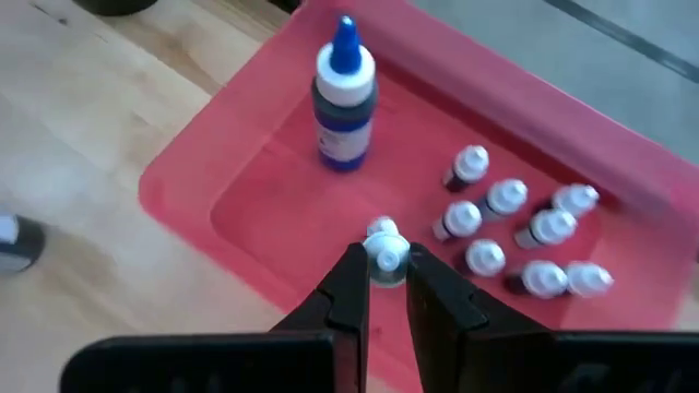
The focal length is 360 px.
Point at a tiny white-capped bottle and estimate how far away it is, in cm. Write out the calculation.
Location: (457, 224)
Opposite edges: (453, 203), (459, 237)
Apparent size = √((459 - 453)² + (237 - 203)²) = 35 px
True size ≈ 2.0 cm
Distance = focal length × true size / apparent size = 360 × 2.0 / 35 = 20.6 cm
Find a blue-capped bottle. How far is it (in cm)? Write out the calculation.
Location: (343, 88)
Opposite edges: (312, 93), (377, 93)
Apparent size = 377 - 312 = 65 px
True size ≈ 3.2 cm
Distance = focal length × true size / apparent size = 360 × 3.2 / 65 = 17.7 cm
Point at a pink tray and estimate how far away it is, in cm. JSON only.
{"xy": [241, 190], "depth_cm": 24.1}
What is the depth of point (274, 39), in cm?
20.2
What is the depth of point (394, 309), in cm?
22.4
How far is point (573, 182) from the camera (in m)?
0.247
